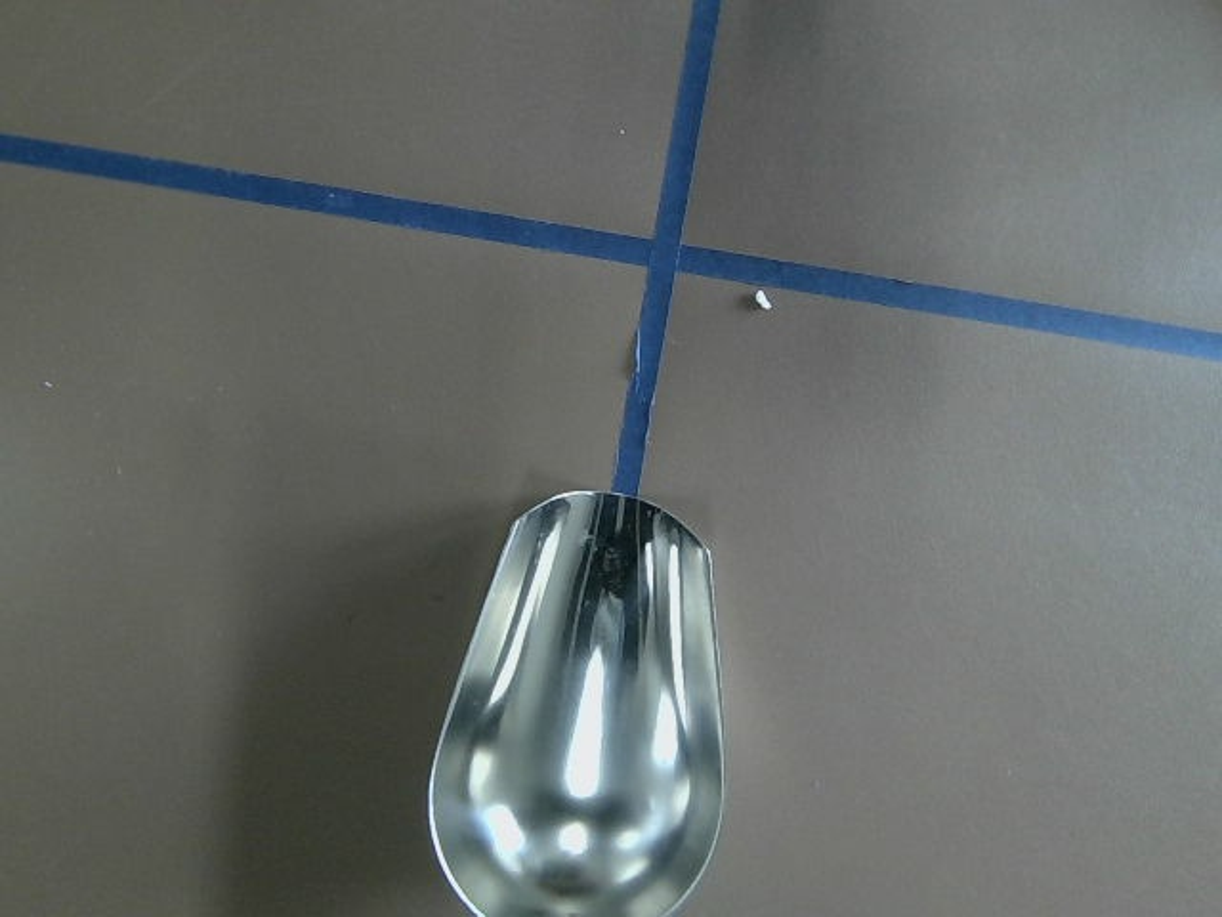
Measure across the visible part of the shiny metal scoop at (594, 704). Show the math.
True size ≈ 9.2 cm
Opposite edges: (451, 704), (718, 704)
Size in pixels = 718 − 451 = 267 px
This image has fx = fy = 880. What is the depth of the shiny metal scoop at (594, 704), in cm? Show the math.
Depth = focal length × true size ÷ size in pixels = 880 × 9.2 ÷ 267 = 30.3 cm
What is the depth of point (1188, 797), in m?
0.329
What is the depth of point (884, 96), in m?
0.319
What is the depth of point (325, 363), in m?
0.321
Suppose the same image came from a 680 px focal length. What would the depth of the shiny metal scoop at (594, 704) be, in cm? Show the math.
Depth = focal length × true size ÷ size in pixels = 680 × 9.2 ÷ 267 = 23.4 cm
